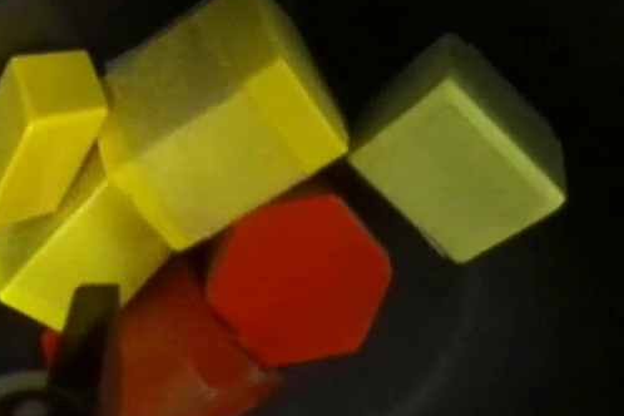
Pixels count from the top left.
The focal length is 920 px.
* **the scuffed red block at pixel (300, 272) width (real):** 33 millimetres
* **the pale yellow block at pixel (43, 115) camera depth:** 159 millimetres
